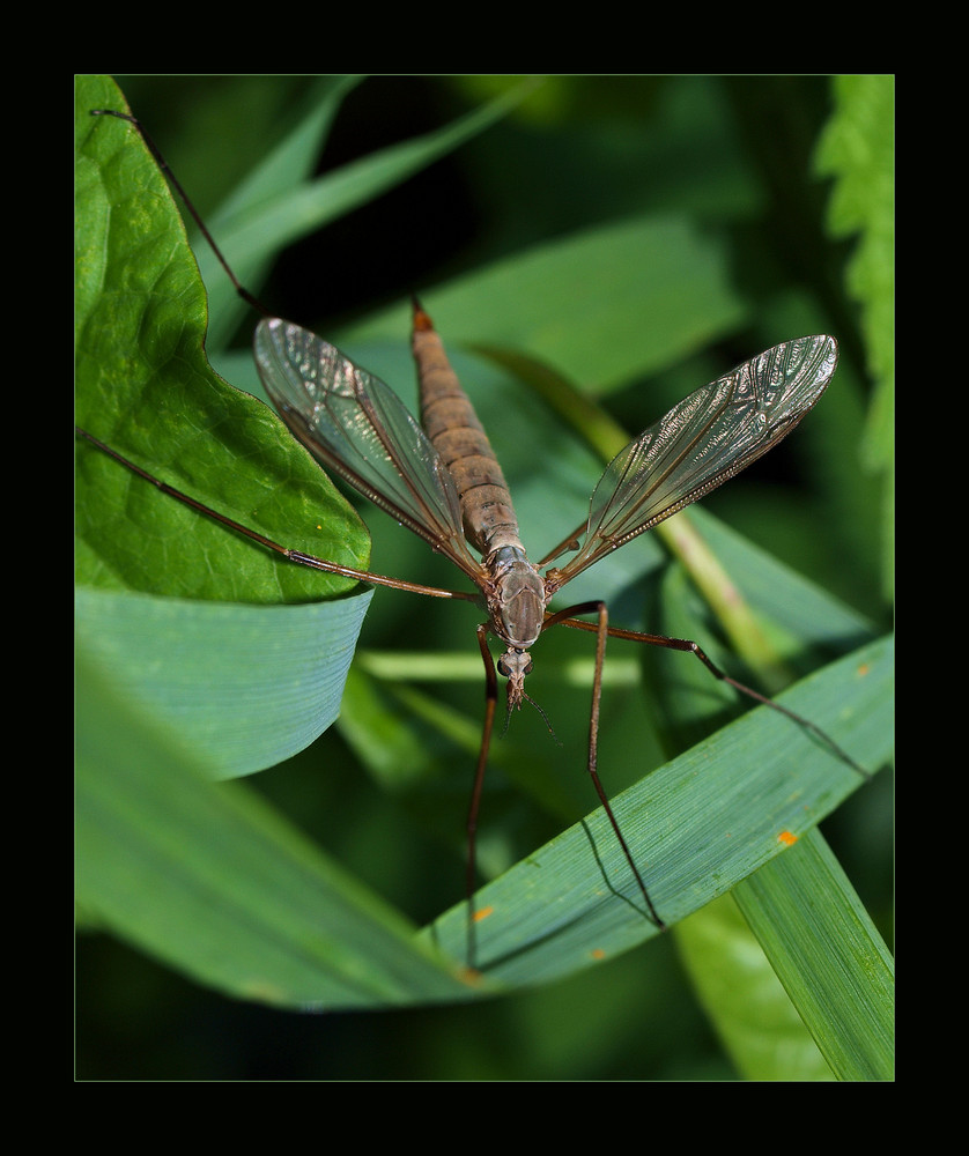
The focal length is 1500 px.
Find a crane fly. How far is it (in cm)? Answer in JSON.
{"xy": [482, 509], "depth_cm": 9.5}
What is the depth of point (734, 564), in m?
0.10
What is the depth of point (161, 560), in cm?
7.6
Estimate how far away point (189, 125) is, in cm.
10.7
